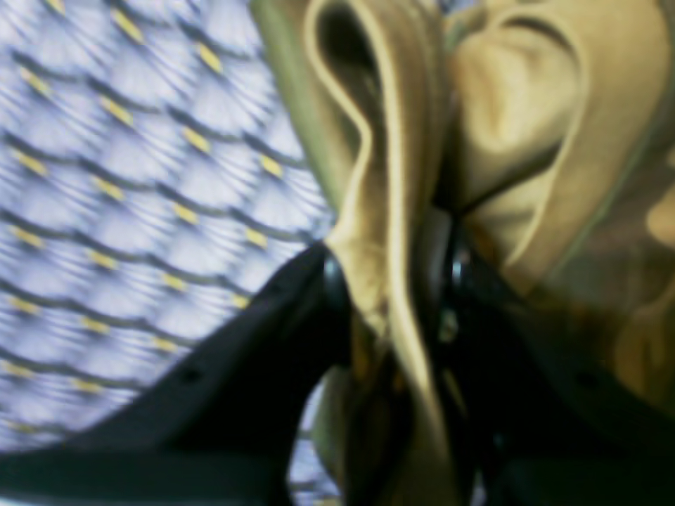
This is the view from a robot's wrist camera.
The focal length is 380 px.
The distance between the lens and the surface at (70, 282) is 156 millimetres.
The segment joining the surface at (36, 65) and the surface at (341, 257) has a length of 124 millimetres.
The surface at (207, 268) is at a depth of 147 millimetres.
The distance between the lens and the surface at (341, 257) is 97 millimetres.
